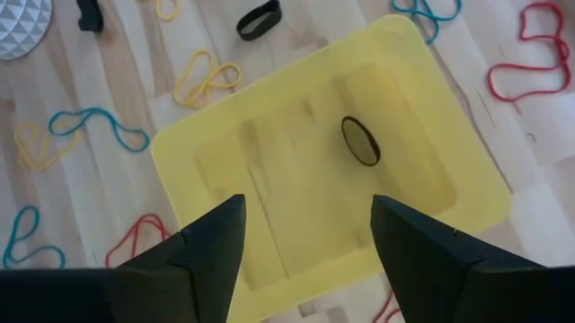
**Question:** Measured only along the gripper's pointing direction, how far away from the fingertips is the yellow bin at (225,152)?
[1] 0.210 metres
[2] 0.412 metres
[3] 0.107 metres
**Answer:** [1] 0.210 metres

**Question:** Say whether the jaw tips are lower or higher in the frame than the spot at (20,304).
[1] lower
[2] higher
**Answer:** [2] higher

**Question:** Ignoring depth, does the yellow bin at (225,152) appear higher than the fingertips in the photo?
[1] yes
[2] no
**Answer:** [1] yes

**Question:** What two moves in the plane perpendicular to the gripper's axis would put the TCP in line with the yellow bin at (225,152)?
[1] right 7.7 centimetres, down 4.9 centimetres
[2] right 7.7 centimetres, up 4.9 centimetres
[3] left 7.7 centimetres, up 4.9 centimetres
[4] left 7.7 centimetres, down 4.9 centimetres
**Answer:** [4] left 7.7 centimetres, down 4.9 centimetres

